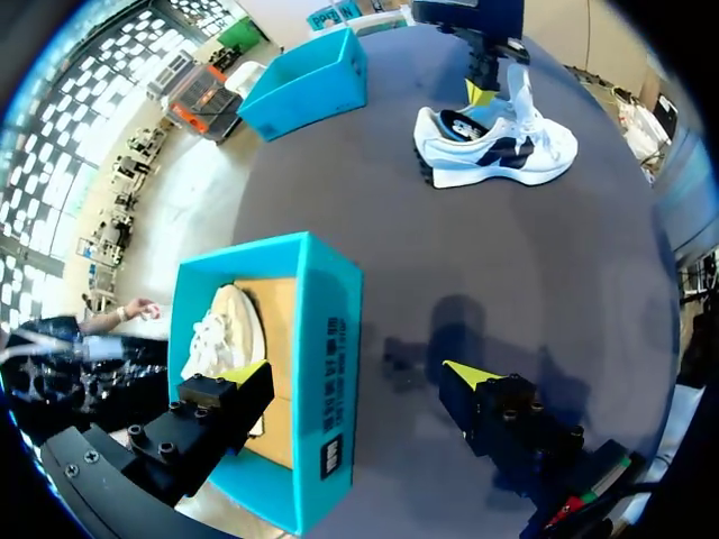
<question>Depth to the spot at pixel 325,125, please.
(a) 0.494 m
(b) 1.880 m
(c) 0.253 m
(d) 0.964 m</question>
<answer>(a)</answer>
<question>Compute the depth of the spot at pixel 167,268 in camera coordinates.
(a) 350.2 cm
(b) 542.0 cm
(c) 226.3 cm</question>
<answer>(c)</answer>
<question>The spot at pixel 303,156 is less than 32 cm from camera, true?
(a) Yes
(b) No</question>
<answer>(b)</answer>
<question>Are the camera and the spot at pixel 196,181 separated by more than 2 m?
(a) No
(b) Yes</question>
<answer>(b)</answer>
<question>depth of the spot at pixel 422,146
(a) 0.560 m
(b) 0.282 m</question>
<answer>(b)</answer>
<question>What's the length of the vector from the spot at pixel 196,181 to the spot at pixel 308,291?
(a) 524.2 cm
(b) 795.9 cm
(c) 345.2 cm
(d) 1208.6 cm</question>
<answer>(c)</answer>
